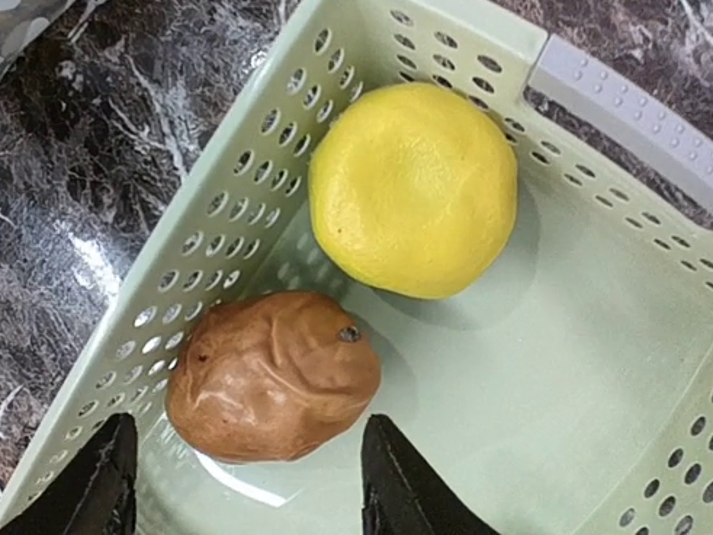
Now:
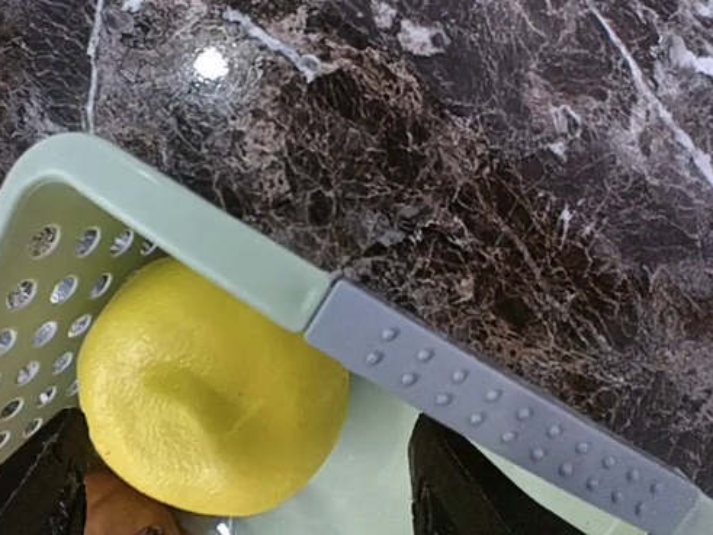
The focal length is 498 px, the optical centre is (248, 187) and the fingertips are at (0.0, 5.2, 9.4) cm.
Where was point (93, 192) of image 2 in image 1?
out of view
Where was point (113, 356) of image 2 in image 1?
[363, 137]
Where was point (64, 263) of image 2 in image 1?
[321, 70]
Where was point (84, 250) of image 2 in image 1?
[331, 68]
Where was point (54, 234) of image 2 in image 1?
[327, 38]
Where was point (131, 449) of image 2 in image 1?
[366, 221]
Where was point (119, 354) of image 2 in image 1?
[368, 134]
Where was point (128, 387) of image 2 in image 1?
[372, 161]
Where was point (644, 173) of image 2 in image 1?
[697, 77]
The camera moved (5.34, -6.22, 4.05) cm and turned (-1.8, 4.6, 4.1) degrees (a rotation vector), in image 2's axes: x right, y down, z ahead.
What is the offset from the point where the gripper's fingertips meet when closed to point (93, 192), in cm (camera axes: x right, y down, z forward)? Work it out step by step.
In image 1: out of view, so can't triangulate
Depth by eye ≈ 8.6 cm
Right of the camera = (x - centre x) × depth / focal length = (93 - 248) × 8.6 / 498 = -2.7 cm
Down from the camera = (y - centre y) × depth / focal length = (192 - 187) × 8.6 / 498 = 0.1 cm
Offset = (right, down, depth) - fingertips = (-2.7, 0.1, 8.6) - (0.0, 5.2, 9.4) = (-2.7, -5.1, -0.8) cm
If I closed now, would that point be between the fingertips? no
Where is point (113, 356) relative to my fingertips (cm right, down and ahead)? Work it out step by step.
In image 1: (363, 137)
Lens distortion: large, but it has little effect on this depth
Corrected for the turn = (363, 137) rotated by (1.8, -4.6, -4.1) degrees = (318, 115)
Disparity in y = 115 - 356 = -241 px
Pixels from centre = 115 - 187 = -72 px
Depth = (focal length × move down - pixels from centre × move ahead) / disparity = (498 × (-6.22) - (-72) × 4.05) / (-241) = (-3097.56 - (-291.6)) / (-241) = -2805.96 / (-241) = 11.6 cm
Right of the camera ≈ -3.4 cm
Down from the camera ≈ 4.2 cm
Offset = (right, down, depth) - fingertips = (-3.4, 4.2, 11.6) - (0.0, 5.2, 9.4) = (-3.4, -1.0, 2.2) cm
If I closed now, would that point be between the fingertips? no
